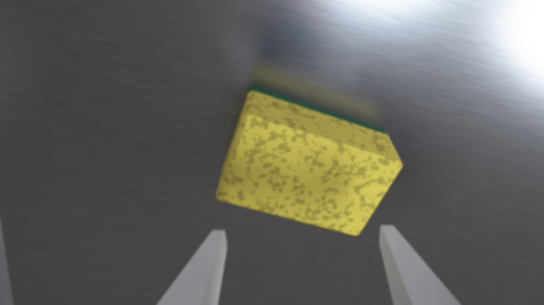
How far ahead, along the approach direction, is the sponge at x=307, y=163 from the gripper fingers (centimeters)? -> approx. 3.7 cm
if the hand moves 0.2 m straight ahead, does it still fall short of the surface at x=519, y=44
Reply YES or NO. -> NO
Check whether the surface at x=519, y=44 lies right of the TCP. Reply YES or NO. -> YES
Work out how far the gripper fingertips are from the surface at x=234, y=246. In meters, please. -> approx. 0.126 m
